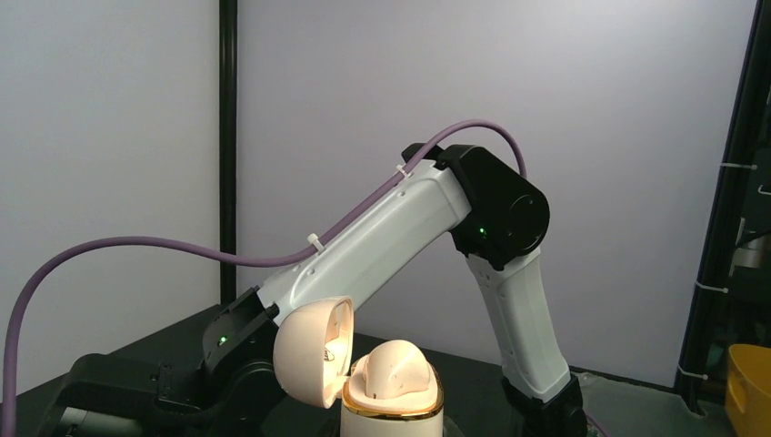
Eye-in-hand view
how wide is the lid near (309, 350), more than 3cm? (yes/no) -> Yes.
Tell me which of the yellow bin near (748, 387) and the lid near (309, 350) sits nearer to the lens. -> I'd say the lid.
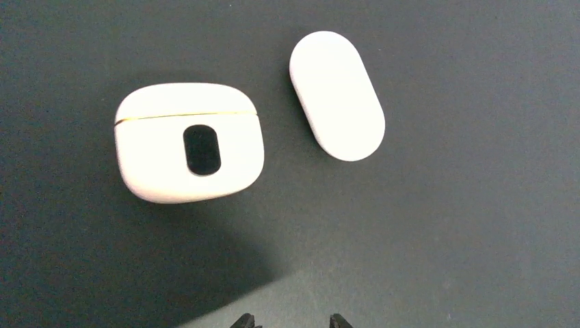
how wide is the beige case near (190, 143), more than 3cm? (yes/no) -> Yes.
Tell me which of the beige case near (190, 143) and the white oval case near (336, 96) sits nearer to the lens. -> I'd say the beige case.
